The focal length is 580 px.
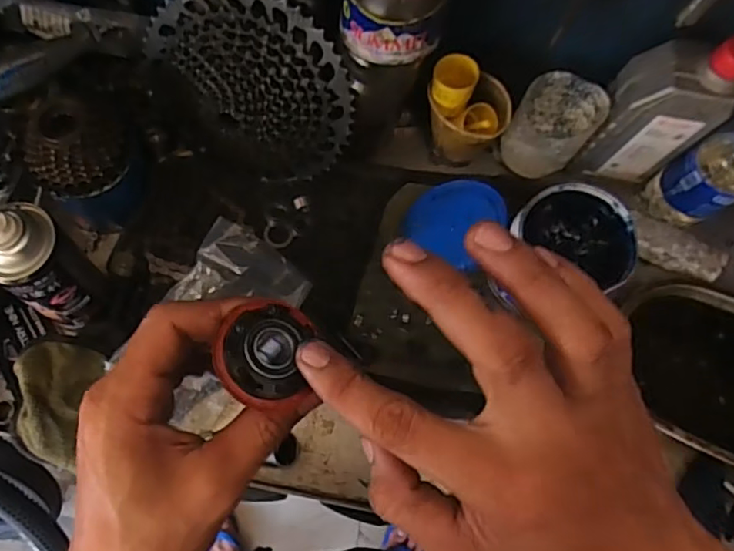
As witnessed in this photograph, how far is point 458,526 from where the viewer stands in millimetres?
243

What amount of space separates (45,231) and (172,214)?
7.26 inches

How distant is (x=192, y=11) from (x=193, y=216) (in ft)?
0.639

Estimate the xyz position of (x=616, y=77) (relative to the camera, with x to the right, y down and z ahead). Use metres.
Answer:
(0.221, -0.179, 0.574)

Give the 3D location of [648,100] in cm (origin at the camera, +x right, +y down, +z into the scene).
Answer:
(23.1, -14.6, 53.5)

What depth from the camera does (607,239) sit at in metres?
0.583

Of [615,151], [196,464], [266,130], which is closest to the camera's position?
[196,464]

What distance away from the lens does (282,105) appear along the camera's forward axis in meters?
0.511

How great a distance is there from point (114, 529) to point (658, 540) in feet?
0.695

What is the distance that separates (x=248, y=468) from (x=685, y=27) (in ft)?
1.591

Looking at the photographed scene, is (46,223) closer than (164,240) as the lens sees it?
Yes

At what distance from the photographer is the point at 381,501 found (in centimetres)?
24.9

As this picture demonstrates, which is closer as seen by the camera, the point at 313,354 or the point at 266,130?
the point at 313,354

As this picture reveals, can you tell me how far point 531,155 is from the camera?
0.626 m

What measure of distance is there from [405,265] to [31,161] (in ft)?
1.402

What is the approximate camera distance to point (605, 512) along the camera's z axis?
0.222 metres

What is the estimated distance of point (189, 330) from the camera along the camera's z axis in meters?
0.238

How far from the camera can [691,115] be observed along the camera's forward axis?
1.747 feet

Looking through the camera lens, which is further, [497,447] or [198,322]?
[198,322]

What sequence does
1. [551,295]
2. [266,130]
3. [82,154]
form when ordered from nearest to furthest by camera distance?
[551,295] → [82,154] → [266,130]

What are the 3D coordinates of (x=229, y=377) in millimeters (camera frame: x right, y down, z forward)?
(-57, 42, 235)

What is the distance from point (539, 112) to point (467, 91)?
10.9 centimetres

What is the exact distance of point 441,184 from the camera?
2.041 ft
